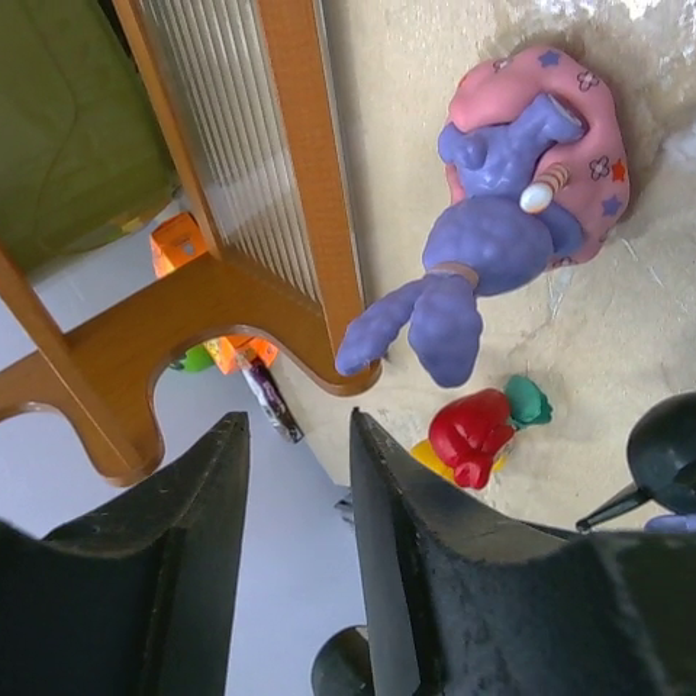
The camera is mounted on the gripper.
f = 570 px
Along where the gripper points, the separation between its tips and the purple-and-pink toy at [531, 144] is 5.3 cm.
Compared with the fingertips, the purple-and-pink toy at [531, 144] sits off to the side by 6.0 cm right.
